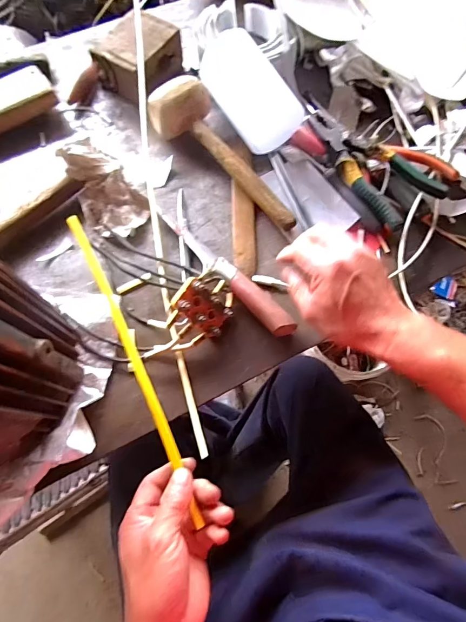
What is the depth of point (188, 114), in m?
0.45
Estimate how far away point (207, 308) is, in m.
0.39
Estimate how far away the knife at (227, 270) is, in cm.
43.8
